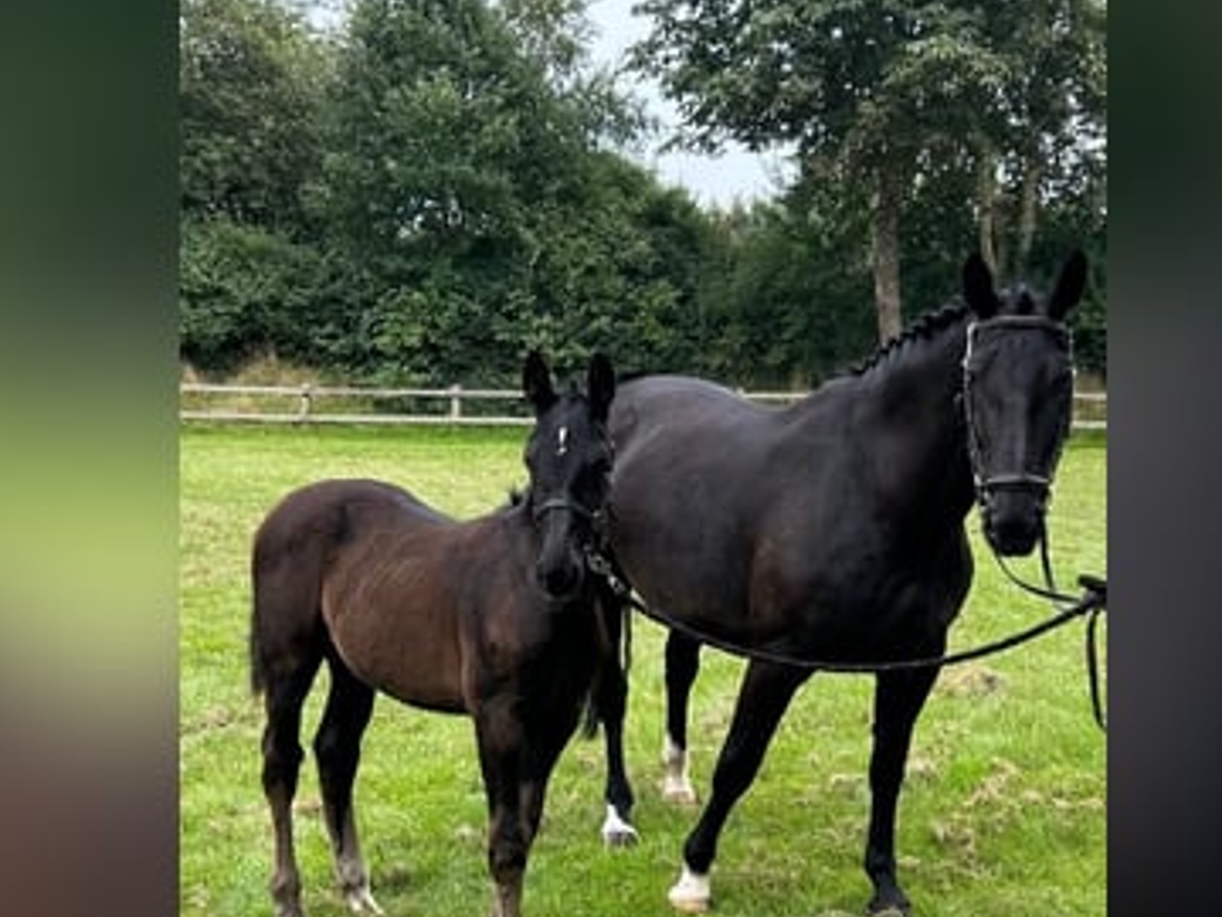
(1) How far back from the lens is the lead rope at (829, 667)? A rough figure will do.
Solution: About 429 centimeters
